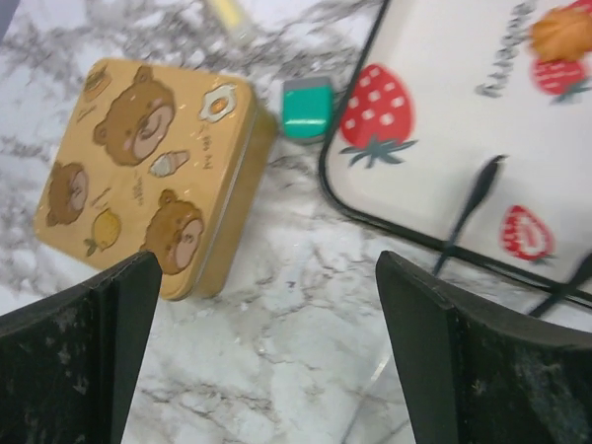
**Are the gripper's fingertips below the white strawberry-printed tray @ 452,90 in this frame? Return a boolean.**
true

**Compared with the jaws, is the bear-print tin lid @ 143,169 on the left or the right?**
left

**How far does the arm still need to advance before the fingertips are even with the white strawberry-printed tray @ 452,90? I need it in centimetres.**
~18.4 centimetres

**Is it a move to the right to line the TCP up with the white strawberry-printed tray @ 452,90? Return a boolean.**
true

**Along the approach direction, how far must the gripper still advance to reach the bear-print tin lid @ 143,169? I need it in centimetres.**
~15.2 centimetres

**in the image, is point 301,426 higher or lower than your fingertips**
lower

